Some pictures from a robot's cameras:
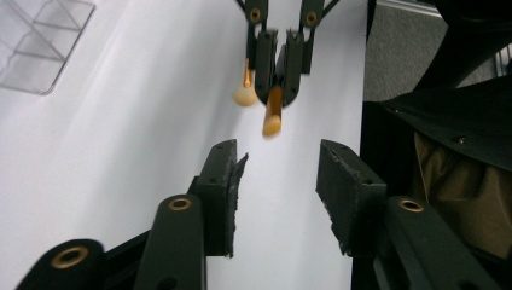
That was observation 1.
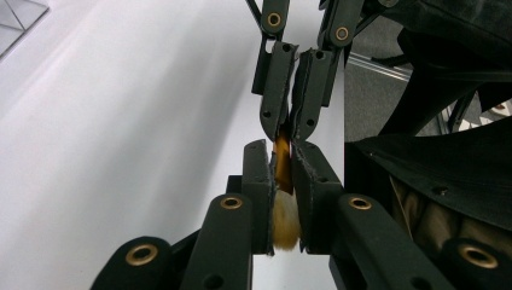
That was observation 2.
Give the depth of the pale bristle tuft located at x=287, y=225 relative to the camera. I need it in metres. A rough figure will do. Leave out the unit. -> 0.08
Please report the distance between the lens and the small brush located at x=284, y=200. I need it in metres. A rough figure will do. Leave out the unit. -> 0.09
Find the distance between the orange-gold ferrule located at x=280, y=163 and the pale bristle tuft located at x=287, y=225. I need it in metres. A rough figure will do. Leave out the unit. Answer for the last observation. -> 0.02
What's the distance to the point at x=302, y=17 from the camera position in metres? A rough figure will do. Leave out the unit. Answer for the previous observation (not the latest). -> 0.14
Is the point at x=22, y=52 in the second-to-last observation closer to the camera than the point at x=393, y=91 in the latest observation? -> Yes
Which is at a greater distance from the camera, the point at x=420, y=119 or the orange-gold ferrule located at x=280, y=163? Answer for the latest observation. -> point at x=420, y=119
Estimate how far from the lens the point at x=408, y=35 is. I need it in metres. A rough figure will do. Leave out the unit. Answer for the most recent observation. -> 0.33
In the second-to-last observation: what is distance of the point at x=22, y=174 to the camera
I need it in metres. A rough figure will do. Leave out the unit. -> 0.24
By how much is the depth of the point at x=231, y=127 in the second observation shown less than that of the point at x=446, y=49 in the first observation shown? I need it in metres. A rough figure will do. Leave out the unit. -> 0.13
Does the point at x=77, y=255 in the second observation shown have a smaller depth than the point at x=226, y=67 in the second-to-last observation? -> Yes
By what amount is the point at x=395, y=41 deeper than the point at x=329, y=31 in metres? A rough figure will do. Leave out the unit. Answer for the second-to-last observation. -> 0.78
